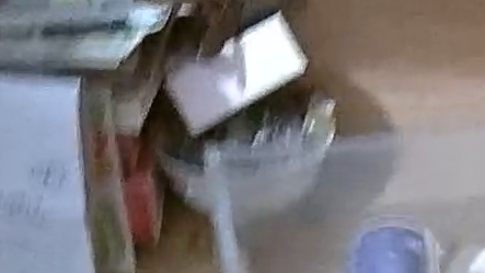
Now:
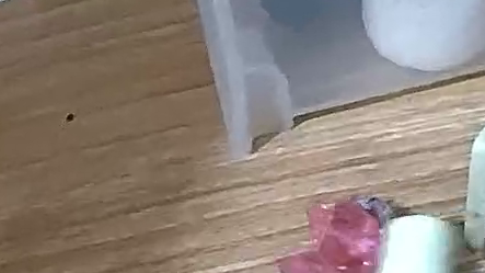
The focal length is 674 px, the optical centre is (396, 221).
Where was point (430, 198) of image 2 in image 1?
out of view
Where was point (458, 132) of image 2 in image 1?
out of view
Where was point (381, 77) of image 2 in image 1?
out of view
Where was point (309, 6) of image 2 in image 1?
out of view
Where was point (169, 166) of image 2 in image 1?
out of view
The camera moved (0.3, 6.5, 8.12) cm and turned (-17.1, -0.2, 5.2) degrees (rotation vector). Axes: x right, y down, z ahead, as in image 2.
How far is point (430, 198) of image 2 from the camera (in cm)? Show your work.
Match in image 1: out of view, so can't triangulate
Depth by eye ~ 16.5 cm
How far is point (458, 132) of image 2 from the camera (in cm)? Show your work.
Match in image 1: out of view, so can't triangulate
Depth by eye ~ 18.1 cm
